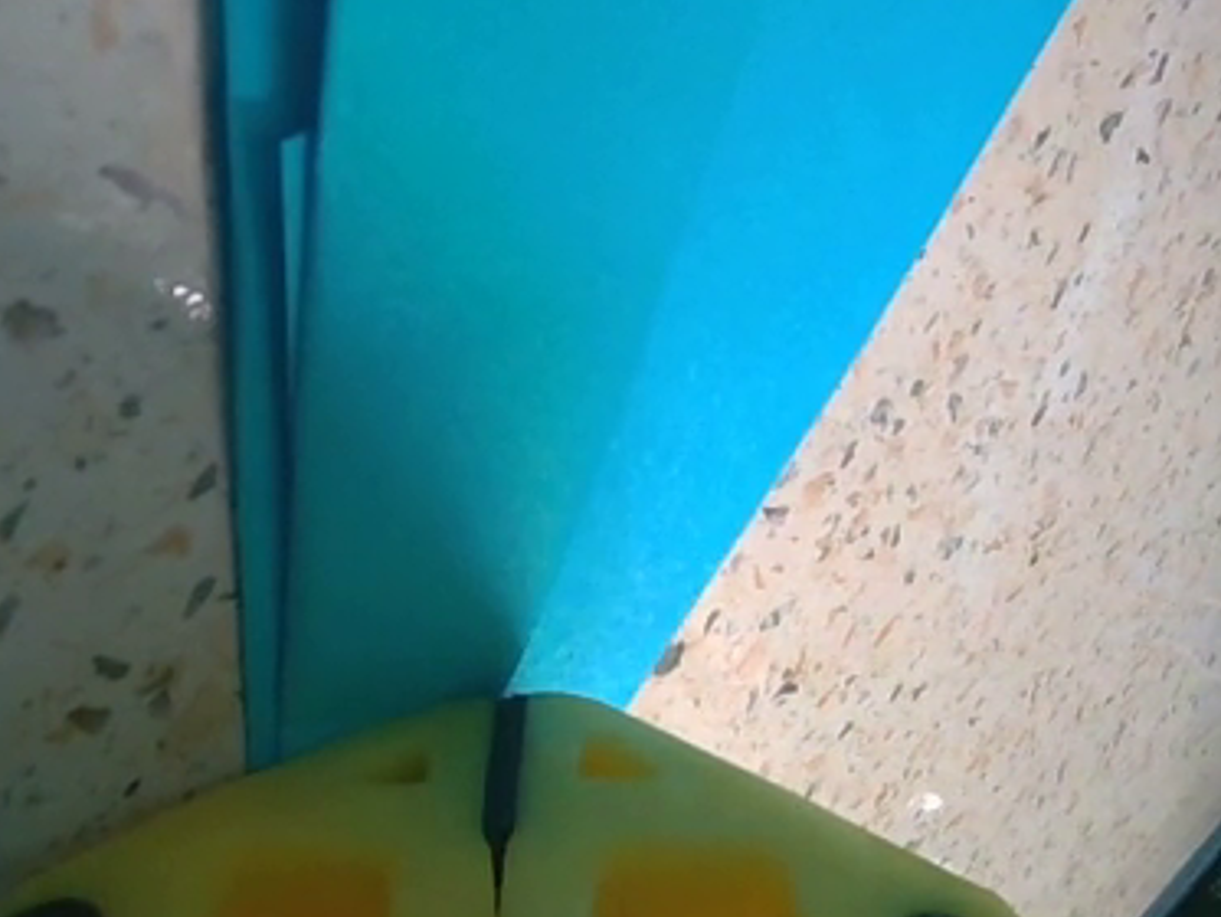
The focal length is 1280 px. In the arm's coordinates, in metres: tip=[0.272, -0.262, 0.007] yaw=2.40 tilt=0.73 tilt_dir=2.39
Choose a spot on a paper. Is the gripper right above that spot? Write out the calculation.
Paper: at (682, 103)
Going straight down, the gripper lands at: (481, 750)
Error right in the picture ≈ 0.015 m
Error up in the picture ≈ 0.047 m
Picture right, in the arm's axes = (cos(yaw), sin(yaw)) = (cos(2.40), sin(2.40)) = (-0.737, 0.675)
Picture up, in the arm's axes = (-sin(yaw), cos(yaw)) = (-0.675, -0.737)
Move = error right · picture right + error up · picture up = 0.015 · (-0.737, 0.675) + 0.047 · (-0.675, -0.737) = (-0.043, -0.025) m
Target = tip + move = (0.272, -0.262) + (-0.043, -0.025) = (0.229, -0.287) m
Length of the move = √((-0.043)² + (-0.025)²) = 0.050 m
Lined up (within 0.02 m)? 0.050 ≥ 0.02, so no
